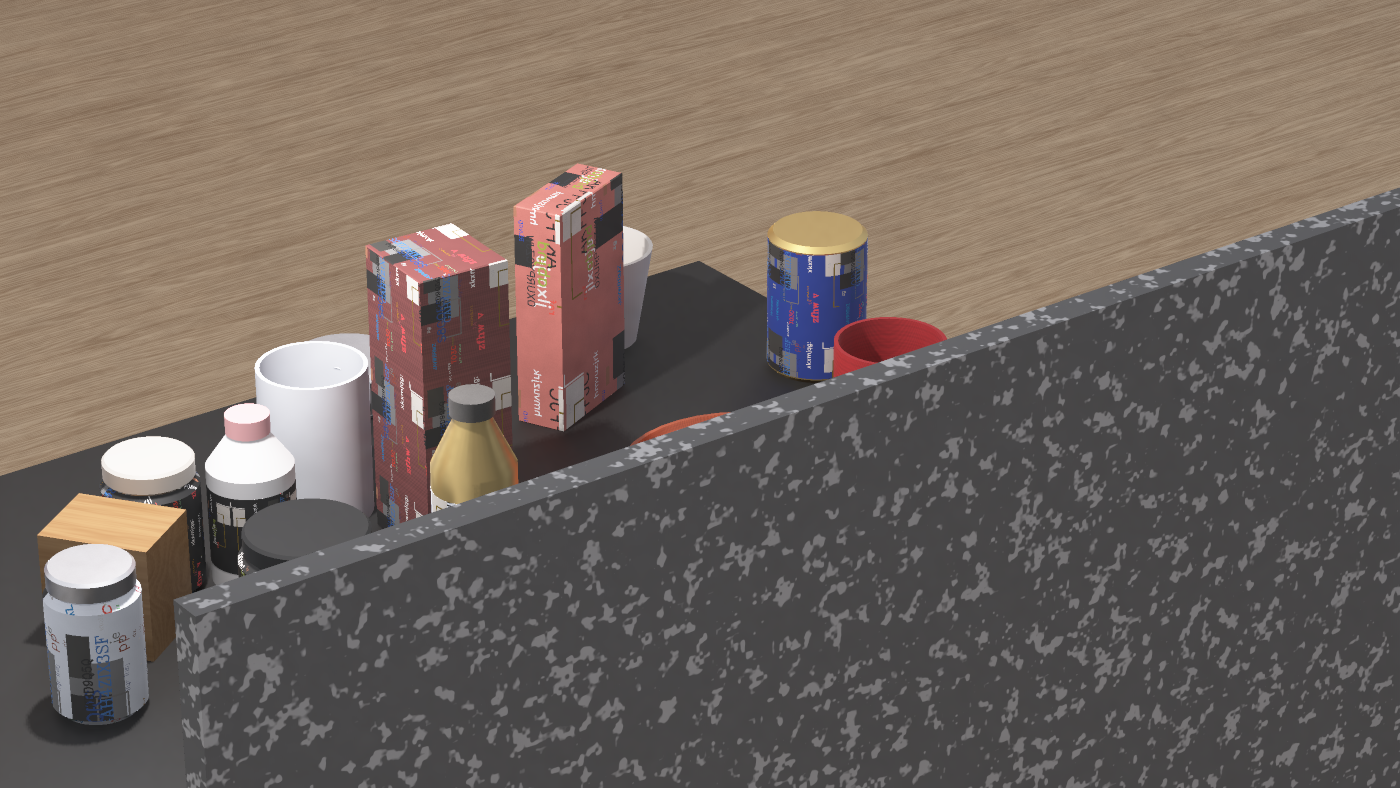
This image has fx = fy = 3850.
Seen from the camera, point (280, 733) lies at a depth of one hundred eighty-two centimetres.
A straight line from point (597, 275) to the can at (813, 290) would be sixteen centimetres long.
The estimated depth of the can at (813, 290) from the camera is two hundred eighty-two centimetres.
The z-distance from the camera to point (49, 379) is four hundred forty-one centimetres.
